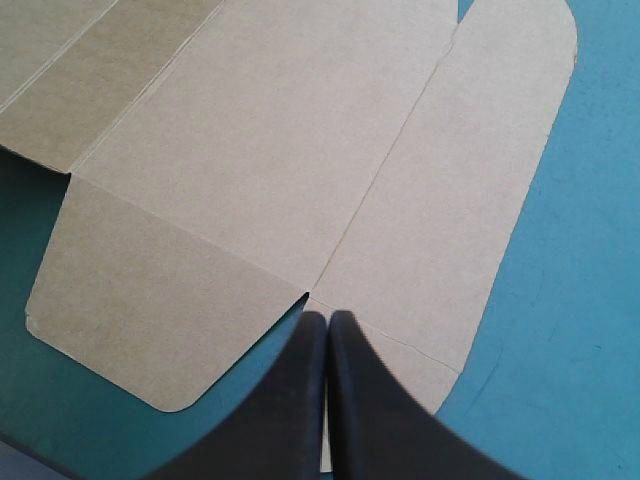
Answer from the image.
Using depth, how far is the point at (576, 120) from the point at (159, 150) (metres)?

0.310 m

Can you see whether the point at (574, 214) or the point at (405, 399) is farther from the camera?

the point at (574, 214)

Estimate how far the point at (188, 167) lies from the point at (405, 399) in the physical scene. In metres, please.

0.294 m

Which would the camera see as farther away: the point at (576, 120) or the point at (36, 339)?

the point at (576, 120)

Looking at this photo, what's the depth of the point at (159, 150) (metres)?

0.354 m

